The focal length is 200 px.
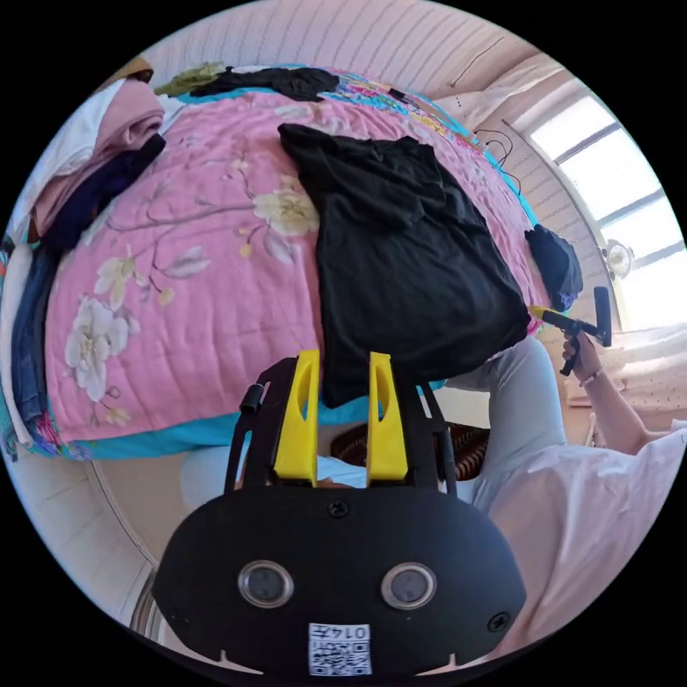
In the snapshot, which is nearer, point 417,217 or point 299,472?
point 299,472

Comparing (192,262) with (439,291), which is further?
(439,291)

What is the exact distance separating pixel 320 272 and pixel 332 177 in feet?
0.56

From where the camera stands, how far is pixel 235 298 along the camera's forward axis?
204 mm

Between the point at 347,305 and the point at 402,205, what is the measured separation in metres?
0.21

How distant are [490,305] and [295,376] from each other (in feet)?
1.38

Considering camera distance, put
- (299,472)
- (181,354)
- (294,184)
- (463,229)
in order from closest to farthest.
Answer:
(299,472) < (181,354) < (294,184) < (463,229)

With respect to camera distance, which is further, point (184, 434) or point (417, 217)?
point (417, 217)

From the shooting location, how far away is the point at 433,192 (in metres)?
0.34

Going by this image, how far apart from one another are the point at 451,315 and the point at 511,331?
24.1 cm

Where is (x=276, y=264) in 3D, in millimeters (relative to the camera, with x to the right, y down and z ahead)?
(-85, -104, 224)

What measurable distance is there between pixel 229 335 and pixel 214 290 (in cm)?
5.7

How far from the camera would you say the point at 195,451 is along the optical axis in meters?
0.22

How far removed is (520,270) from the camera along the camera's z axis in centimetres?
44.1

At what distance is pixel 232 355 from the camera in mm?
200

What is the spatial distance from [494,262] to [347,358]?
43.2 centimetres

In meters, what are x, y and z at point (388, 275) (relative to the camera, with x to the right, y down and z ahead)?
(0.060, -0.105, 0.270)

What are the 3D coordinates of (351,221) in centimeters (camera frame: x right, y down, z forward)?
(0.7, -18.9, 26.2)

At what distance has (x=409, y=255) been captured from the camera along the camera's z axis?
29.0cm

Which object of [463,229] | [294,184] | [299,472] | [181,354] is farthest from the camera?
[463,229]

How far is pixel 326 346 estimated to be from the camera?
0.24m

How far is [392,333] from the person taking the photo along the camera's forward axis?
266mm

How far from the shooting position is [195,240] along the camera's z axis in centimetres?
18.8
